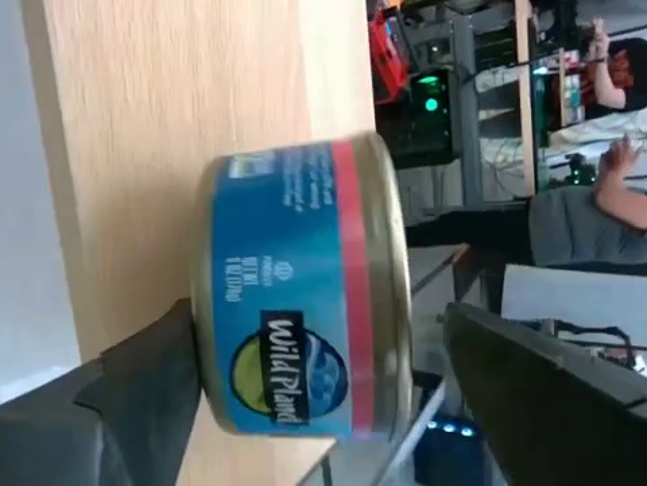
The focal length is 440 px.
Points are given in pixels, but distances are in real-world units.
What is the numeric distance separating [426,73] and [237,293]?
2.230 meters

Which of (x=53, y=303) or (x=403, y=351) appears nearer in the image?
(x=403, y=351)

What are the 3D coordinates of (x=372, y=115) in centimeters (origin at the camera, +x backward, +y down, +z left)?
(-27.4, -7.9, -3.0)

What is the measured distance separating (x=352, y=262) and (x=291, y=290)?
0.045 ft

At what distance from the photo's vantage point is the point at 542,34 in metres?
2.301

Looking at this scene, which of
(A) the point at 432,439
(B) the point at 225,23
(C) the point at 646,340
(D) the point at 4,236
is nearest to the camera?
(B) the point at 225,23

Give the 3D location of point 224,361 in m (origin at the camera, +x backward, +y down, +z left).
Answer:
(-0.093, 0.025, 0.021)

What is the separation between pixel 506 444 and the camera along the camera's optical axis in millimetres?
89

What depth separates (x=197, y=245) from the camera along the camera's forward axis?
0.094 metres

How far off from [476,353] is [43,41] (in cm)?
13.1

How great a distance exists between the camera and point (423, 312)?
3224 millimetres

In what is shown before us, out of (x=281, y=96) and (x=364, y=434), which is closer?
(x=364, y=434)

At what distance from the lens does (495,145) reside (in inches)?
100.66

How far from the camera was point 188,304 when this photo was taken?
0.340 feet

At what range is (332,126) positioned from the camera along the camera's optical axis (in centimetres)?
23.1

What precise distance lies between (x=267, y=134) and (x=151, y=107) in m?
0.059

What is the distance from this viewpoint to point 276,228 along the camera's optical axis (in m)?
0.092

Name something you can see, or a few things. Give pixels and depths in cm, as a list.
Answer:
- blue tin (302, 282): 9.0 cm
